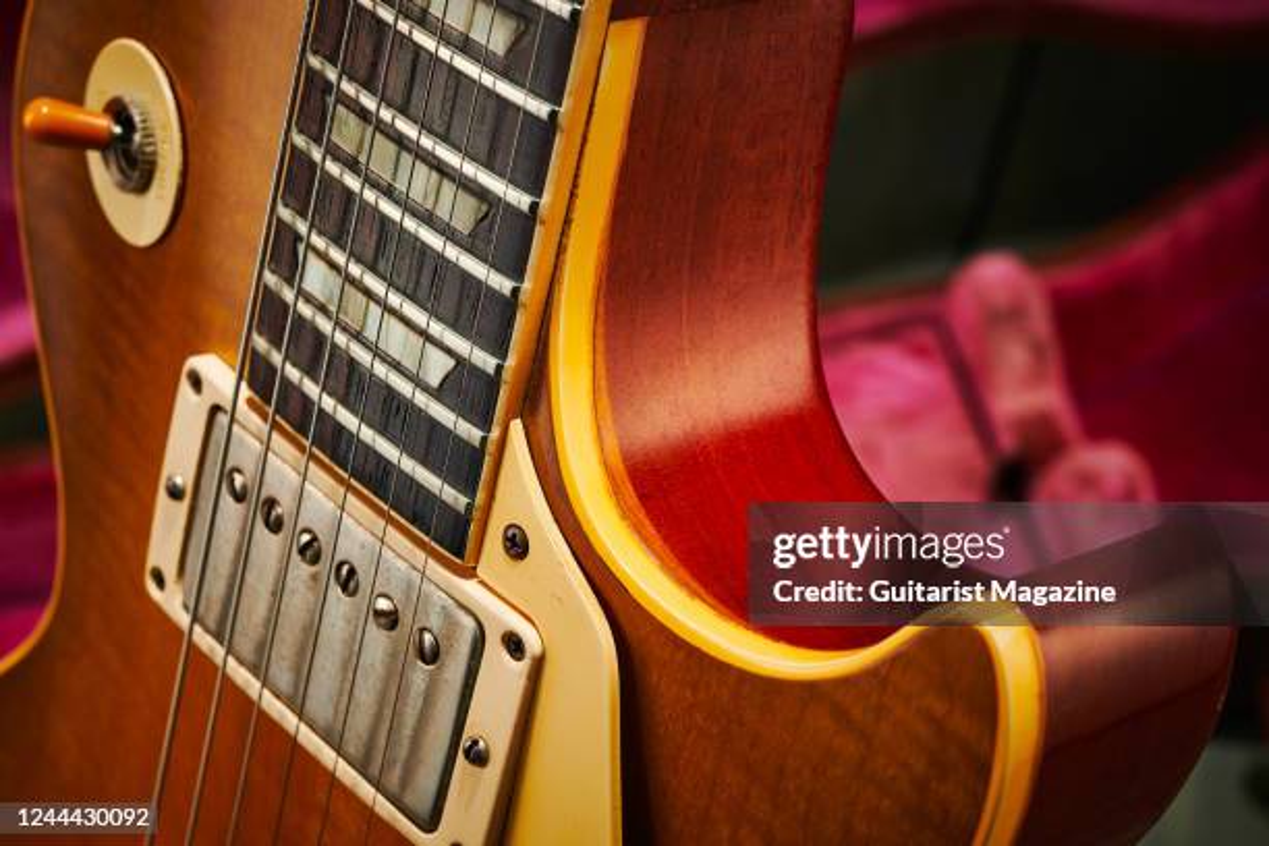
From the camera, how far is the fret wire near 432,144?
1) 2276 mm
2) 513 mm
3) 4793 mm
4) 1081 mm
2)
